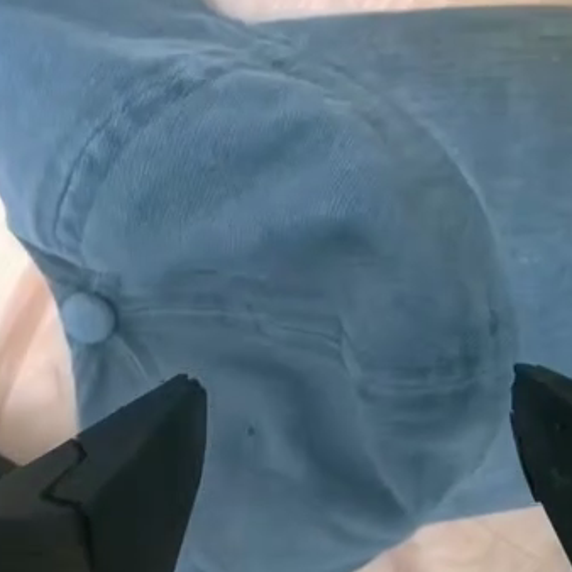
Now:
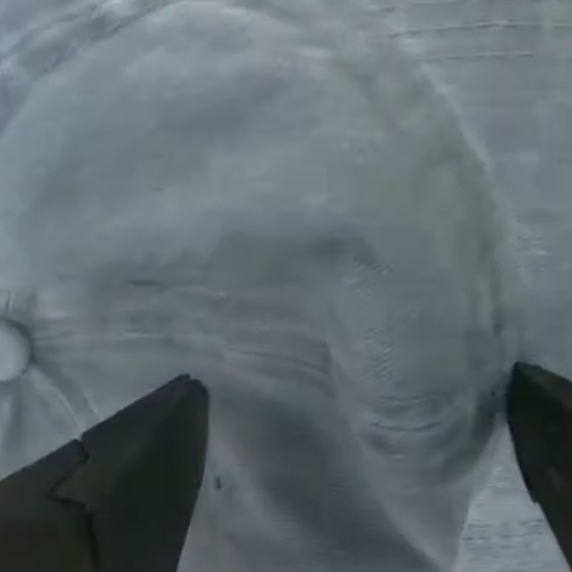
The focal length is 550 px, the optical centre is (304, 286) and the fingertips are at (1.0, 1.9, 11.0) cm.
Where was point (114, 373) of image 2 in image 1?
[178, 342]
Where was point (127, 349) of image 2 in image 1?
[190, 323]
